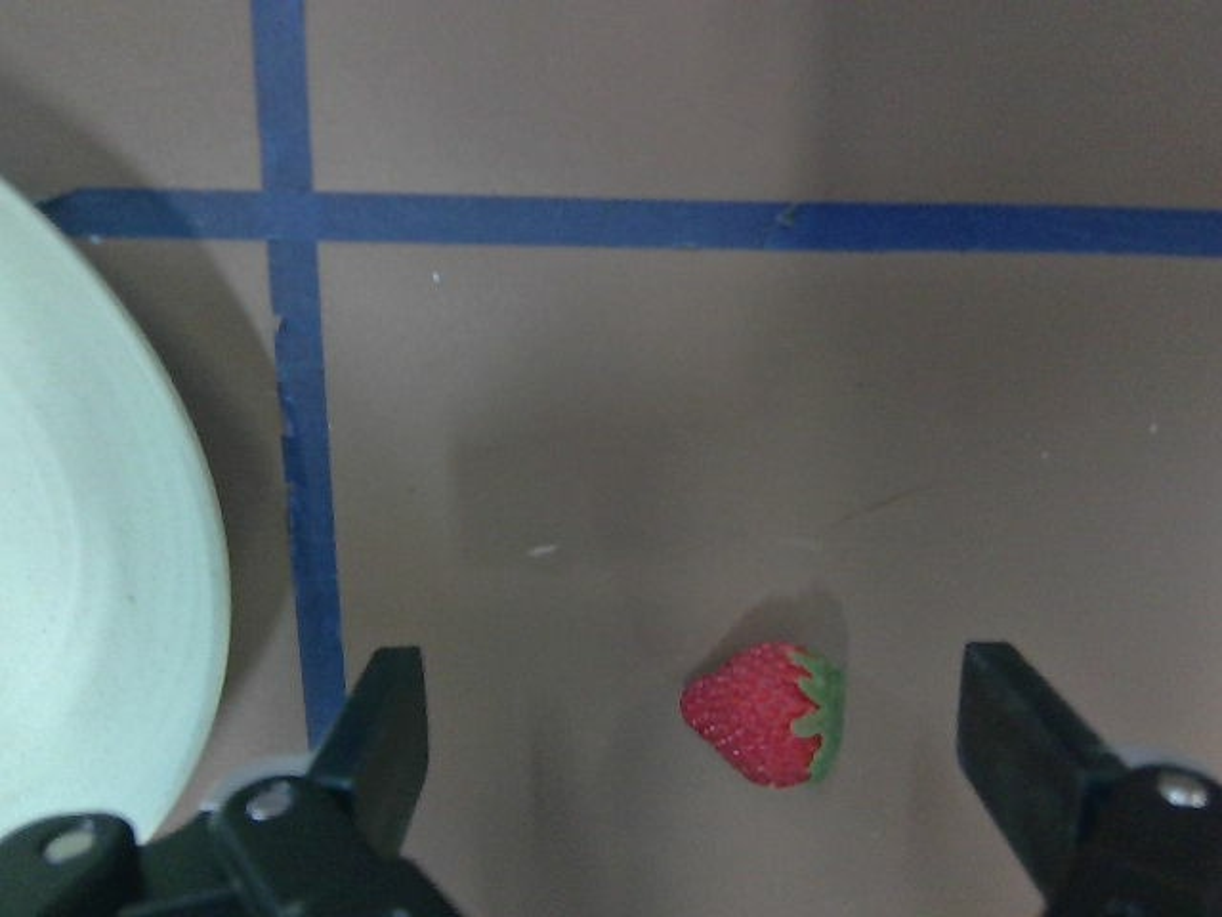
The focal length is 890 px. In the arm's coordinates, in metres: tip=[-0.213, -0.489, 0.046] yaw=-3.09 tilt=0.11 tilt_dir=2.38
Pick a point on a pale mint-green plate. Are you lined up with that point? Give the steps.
Pale mint-green plate: at (111, 543)
Spot straight below the gripper: (664, 564)
Offset right in the picture: about -0.115 m
Offset up in the picture: about 0.014 m
Picture right, in the arm's axes = (cos(yaw), sin(yaw)) = (cos(-3.09), sin(-3.09)) = (-0.999, -0.052)
Picture up, in the arm's axes = (-sin(yaw), cos(yaw)) = (0.052, -0.999)
Move = offset right * picture right + offset up * picture up = -0.115 * (-0.999, -0.052) + 0.014 * (0.052, -0.999) = (0.116, -0.008) m
Goal = tip + move = (-0.213, -0.489) + (0.116, -0.008) = (-0.097, -0.497) m
Length of the move = sqrt(0.116^2 + (-0.008)^2) = 0.116 m
Lined up (within 0.02 m)? 0.116 >= 0.02, so no
